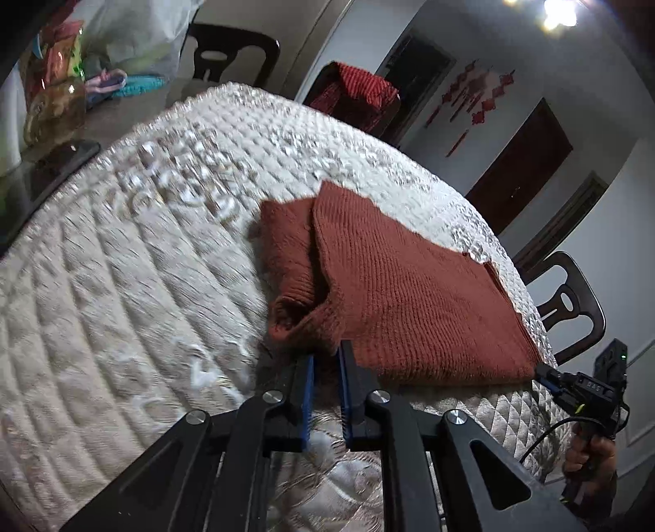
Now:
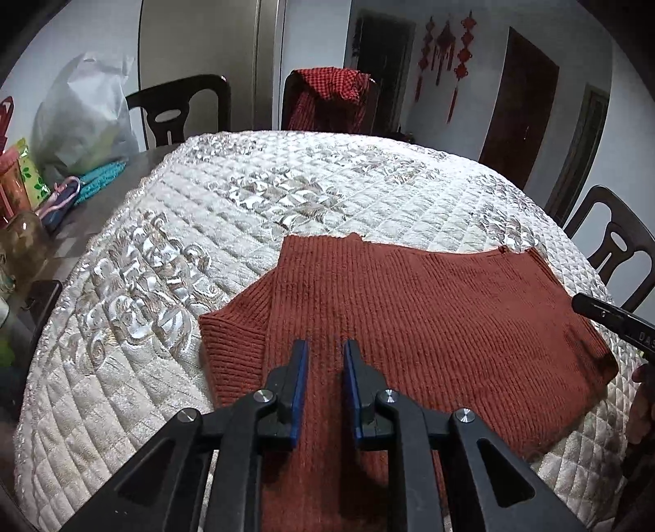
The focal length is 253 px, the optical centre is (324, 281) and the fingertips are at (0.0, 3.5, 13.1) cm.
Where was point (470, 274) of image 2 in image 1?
[440, 257]
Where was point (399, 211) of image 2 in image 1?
[395, 201]
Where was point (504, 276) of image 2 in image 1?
[463, 269]
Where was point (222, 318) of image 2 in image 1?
[282, 207]
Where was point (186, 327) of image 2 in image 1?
[236, 209]
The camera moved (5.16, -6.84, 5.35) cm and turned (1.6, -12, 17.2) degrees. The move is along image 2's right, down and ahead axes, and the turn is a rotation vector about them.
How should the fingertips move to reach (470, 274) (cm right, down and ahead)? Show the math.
In image 1: (440, 257)
Lens distortion: too large to triangulate
Depth ≈ 20.2 cm
Right of the camera ≈ 13.3 cm
Down from the camera ≈ -0.6 cm
Offset = (right, down, depth) − fingertips = (13.3, -0.6, 20.2) − (0.0, 3.5, 13.1) = (13.3, -4.1, 7.1) cm
Between the fingers? no
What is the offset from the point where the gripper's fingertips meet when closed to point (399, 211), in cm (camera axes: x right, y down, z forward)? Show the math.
In image 1: (395, 201)
Lens distortion: too large to triangulate
Depth ≈ 28.9 cm
Right of the camera ≈ 9.1 cm
Down from the camera ≈ -8.5 cm
Offset = (right, down, depth) − fingertips = (9.1, -8.5, 28.9) − (0.0, 3.5, 13.1) = (9.1, -12.0, 15.8) cm
Between the fingers? no
